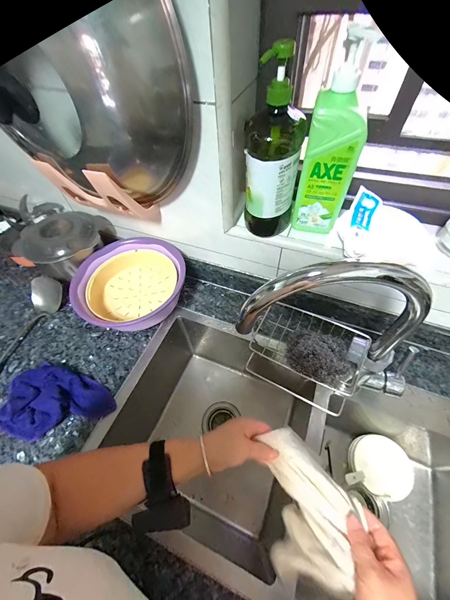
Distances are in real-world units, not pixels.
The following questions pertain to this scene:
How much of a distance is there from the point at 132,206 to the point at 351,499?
0.627 metres

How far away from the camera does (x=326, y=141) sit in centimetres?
37.2

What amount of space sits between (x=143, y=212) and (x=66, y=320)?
352mm

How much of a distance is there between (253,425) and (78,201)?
59.1cm

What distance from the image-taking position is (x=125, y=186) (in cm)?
49.6

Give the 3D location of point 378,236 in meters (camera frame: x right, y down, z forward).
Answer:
(0.295, -0.123, 0.481)

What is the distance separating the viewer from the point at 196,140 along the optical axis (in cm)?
40.9

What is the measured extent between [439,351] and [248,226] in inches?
19.89

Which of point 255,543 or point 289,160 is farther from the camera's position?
point 255,543

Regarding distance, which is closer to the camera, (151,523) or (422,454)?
(151,523)

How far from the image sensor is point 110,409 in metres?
0.526

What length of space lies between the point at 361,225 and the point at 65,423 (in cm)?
71.2

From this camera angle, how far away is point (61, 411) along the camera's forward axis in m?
0.507

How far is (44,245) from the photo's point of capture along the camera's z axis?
59.5 cm

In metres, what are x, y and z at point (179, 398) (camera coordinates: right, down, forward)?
(-0.135, 0.293, 0.740)

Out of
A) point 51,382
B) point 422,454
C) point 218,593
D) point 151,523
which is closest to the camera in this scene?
point 151,523

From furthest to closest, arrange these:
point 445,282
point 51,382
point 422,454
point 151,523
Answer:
1. point 422,454
2. point 51,382
3. point 445,282
4. point 151,523

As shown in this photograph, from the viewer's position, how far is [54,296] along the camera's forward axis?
674mm

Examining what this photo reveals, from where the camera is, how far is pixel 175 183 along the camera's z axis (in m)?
0.473

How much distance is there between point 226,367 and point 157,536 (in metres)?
0.421

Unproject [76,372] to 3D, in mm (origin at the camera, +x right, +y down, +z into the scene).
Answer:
(-339, 166, 571)

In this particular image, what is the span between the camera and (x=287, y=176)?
1.368 ft

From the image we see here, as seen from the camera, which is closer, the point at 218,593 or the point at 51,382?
the point at 218,593
